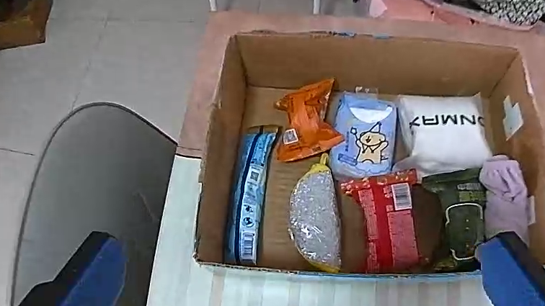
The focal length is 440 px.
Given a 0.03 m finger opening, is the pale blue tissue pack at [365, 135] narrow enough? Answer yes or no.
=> No.
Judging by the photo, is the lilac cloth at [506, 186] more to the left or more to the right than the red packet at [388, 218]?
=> Right.
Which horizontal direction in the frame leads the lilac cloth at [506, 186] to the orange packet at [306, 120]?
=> Left.
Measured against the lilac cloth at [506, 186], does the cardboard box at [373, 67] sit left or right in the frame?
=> Left.
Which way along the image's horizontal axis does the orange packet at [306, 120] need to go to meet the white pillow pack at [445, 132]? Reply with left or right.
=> Right.
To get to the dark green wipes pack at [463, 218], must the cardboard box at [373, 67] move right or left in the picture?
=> Right.
